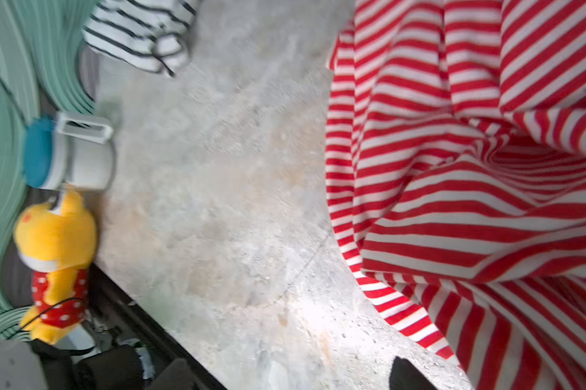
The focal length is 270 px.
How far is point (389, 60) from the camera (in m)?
0.157
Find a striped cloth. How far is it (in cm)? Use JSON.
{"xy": [492, 143], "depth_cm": 13.6}
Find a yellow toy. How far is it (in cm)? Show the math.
Pixel: (56, 231)
Edges: (52, 204), (63, 336)
Size in pixels = sqrt((63 - 52)^2 + (336 - 204)^2) = 132 px
Real size: about 17.6 cm
Distance = focal length * real size / size in pixels = 270 * 17.6 / 132 = 36.0 cm
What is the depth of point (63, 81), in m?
0.431
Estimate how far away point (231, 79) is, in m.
0.276
